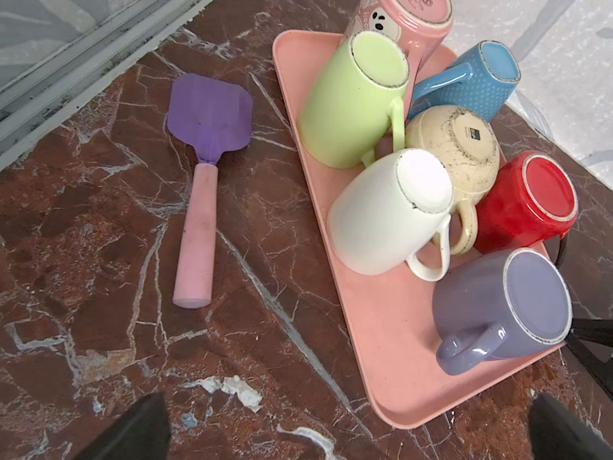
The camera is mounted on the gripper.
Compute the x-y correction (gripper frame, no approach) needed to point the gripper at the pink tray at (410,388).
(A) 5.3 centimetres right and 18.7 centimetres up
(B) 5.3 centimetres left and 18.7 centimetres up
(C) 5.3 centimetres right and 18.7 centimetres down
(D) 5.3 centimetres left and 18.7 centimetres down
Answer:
(C) 5.3 centimetres right and 18.7 centimetres down
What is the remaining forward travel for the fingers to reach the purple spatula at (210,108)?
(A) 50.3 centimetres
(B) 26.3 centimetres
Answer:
(B) 26.3 centimetres
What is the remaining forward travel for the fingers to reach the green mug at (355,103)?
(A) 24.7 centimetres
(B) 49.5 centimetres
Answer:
(A) 24.7 centimetres
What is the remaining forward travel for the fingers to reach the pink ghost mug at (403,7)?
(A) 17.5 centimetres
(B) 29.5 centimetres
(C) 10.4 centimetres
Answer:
(B) 29.5 centimetres
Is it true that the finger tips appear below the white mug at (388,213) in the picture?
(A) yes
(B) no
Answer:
(A) yes
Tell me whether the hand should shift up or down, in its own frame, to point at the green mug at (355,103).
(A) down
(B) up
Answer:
(B) up
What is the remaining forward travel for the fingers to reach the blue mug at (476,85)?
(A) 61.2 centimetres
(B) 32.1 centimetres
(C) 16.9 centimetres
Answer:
(B) 32.1 centimetres
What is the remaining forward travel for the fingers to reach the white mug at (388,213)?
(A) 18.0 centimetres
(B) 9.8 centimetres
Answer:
(A) 18.0 centimetres
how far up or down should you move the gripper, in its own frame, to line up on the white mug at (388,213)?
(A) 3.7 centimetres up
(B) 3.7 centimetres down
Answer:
(B) 3.7 centimetres down
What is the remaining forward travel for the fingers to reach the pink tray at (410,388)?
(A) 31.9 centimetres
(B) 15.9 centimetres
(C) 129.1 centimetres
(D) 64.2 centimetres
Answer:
(B) 15.9 centimetres
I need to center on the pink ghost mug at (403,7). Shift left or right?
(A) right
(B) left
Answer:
(A) right
